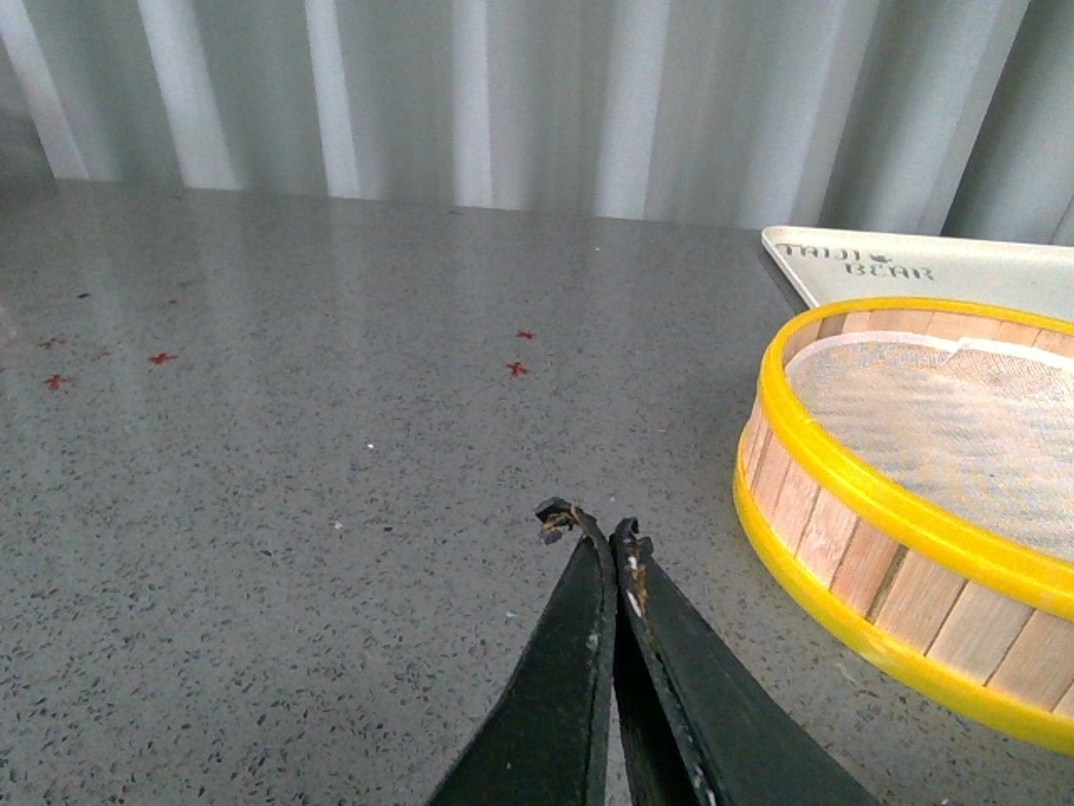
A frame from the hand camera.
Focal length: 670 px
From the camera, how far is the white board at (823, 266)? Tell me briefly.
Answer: Around 597 mm.
